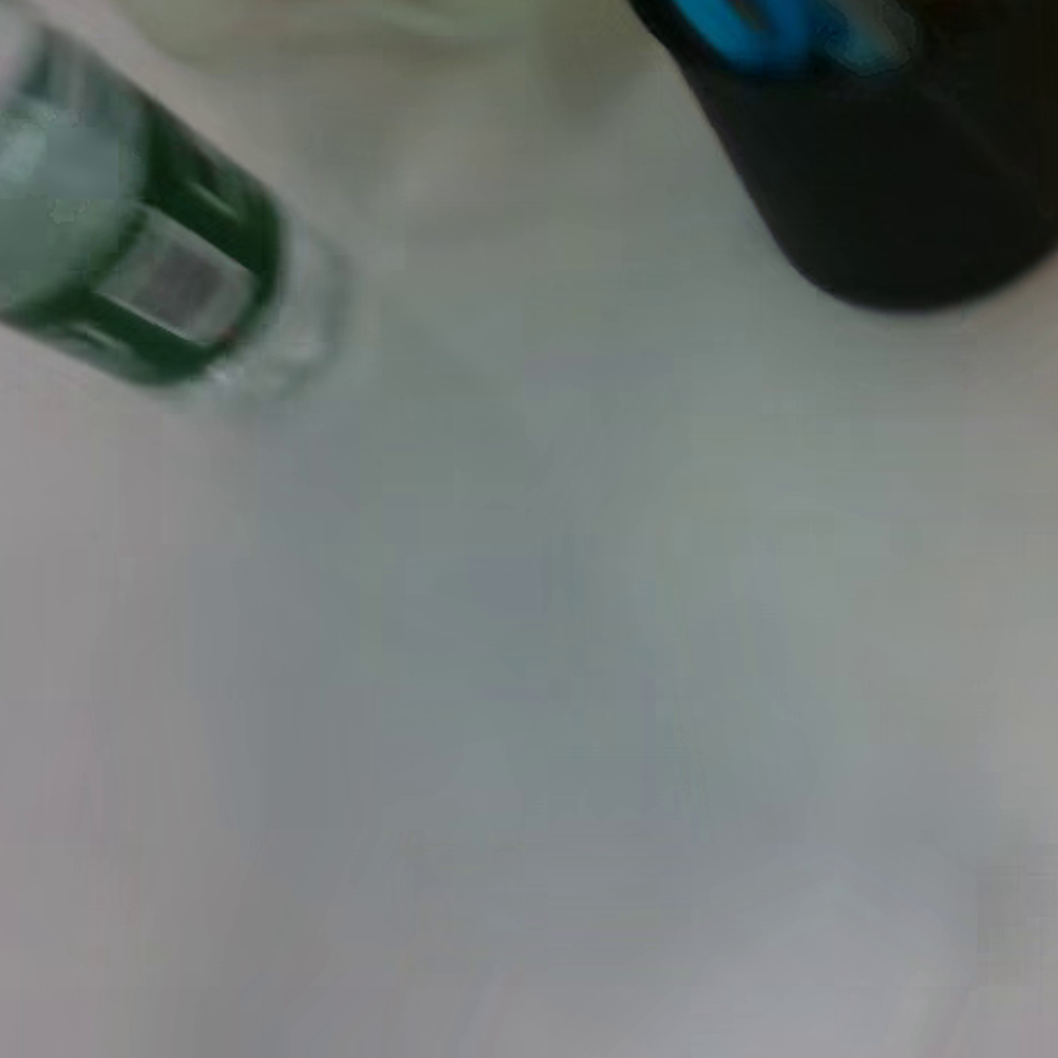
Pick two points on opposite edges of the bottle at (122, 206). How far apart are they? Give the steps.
Physical span ≈ 5.6 cm
Edge pixels: (26, 331), (184, 128)
Apparent span = √((184 − 26)² + (331 − 128)²) = 257 px
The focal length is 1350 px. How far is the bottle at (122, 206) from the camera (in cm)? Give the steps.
Depth = focal length × physical span ÷ apparent span = 1350 × 5.6 ÷ 257 = 29.4 cm
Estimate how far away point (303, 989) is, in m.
0.31
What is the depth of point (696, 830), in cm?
29.6
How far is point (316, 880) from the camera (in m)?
0.32
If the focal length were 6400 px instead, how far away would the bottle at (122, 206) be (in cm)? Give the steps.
Depth = focal length × physical span ÷ apparent span = 6400 × 5.6 ÷ 257 = 139.5 cm
